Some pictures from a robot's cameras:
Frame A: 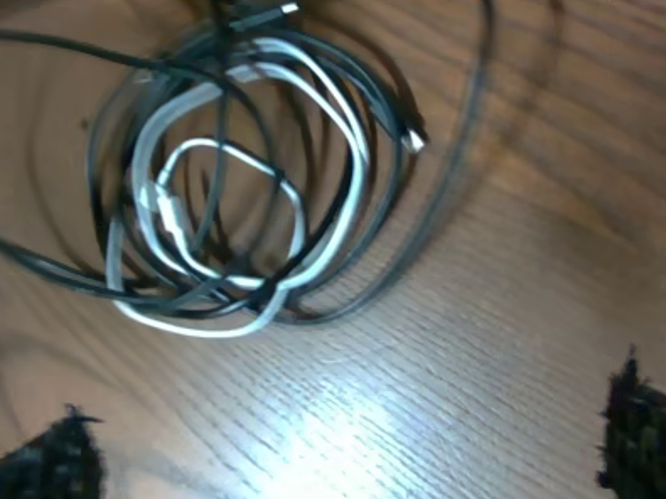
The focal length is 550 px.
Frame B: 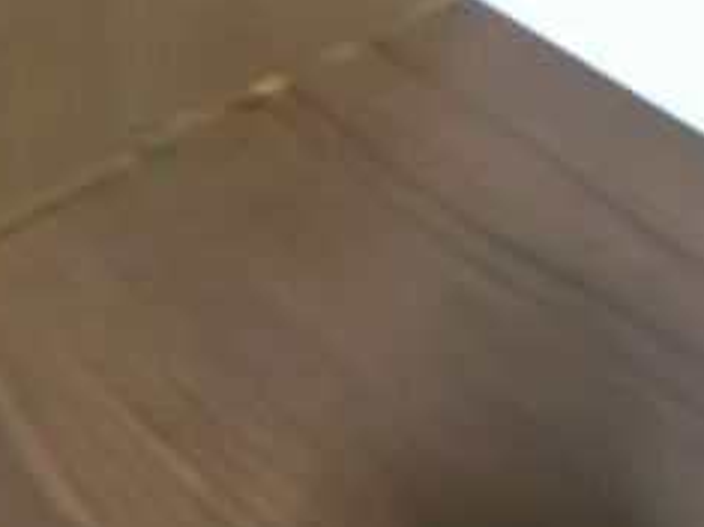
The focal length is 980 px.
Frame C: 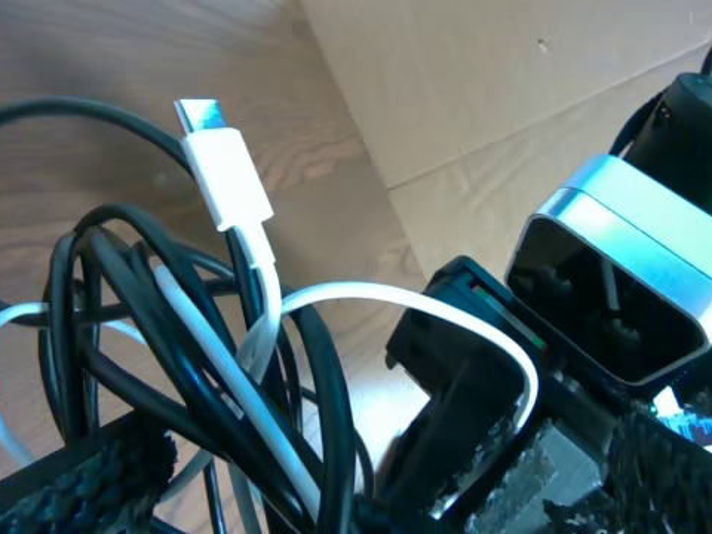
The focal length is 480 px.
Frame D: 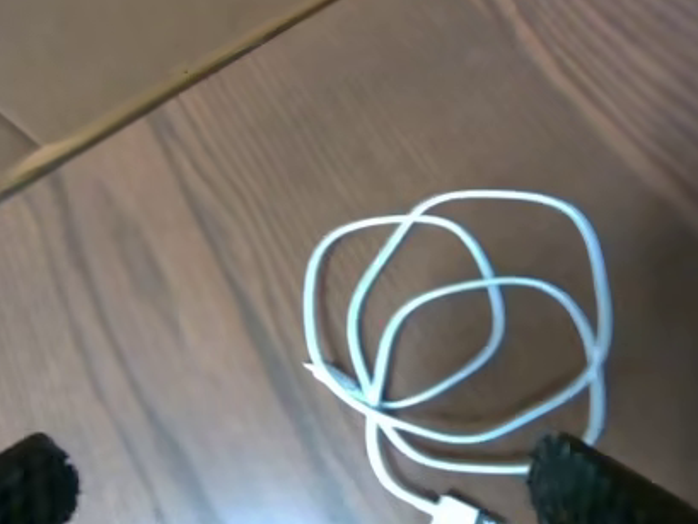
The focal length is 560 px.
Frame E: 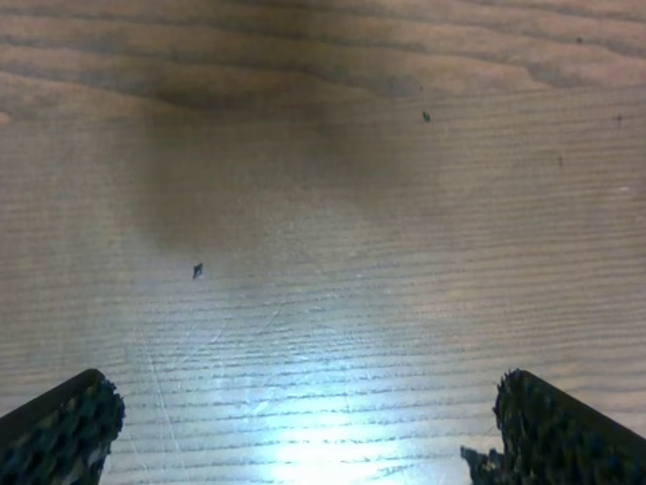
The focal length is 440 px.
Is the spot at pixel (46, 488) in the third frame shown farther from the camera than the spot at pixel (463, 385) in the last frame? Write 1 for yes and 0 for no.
0
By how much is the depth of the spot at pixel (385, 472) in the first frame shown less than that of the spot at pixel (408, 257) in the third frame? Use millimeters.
729 millimetres
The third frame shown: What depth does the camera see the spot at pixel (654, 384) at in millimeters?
120 millimetres
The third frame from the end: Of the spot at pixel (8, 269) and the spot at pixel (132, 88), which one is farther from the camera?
the spot at pixel (132, 88)
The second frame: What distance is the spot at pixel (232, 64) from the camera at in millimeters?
444 millimetres
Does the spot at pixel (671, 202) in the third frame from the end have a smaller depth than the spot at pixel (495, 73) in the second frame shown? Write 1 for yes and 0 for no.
1
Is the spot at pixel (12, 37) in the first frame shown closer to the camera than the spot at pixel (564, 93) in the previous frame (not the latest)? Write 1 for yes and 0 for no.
0
